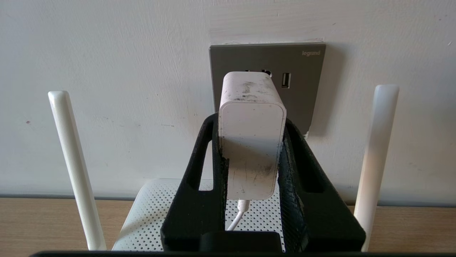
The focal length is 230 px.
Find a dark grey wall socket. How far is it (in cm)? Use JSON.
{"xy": [306, 92], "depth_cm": 19.5}
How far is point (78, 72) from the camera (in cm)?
20.3
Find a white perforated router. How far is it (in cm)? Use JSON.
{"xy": [149, 214], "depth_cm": 24.0}
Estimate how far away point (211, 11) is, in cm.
17.2
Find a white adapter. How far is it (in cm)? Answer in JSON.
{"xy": [251, 142], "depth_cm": 10.9}
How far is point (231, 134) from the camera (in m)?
0.107
